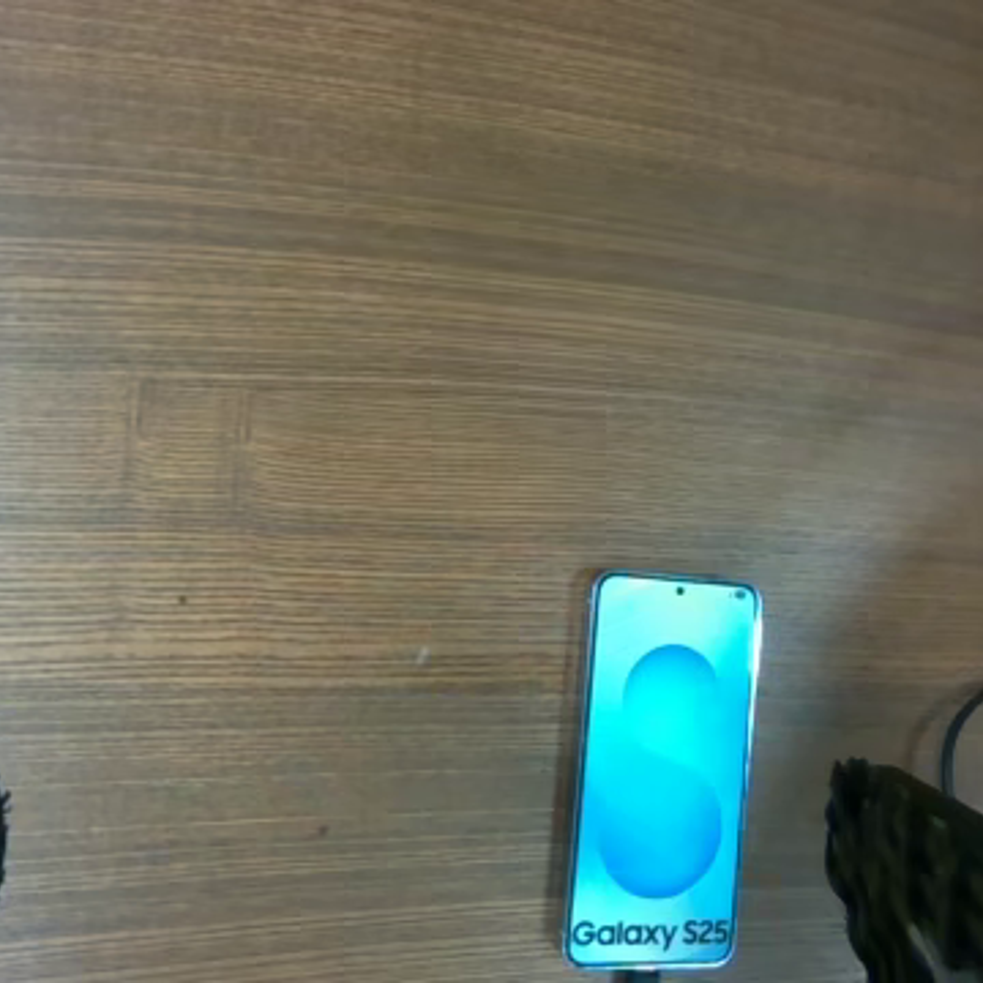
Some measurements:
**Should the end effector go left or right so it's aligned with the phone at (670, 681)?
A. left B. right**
B.

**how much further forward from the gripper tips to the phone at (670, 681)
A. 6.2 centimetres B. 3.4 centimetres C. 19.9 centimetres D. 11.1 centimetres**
C.

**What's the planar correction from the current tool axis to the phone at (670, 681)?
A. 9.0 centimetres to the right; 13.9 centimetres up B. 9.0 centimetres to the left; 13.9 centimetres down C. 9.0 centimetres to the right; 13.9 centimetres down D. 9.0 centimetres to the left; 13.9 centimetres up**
C.

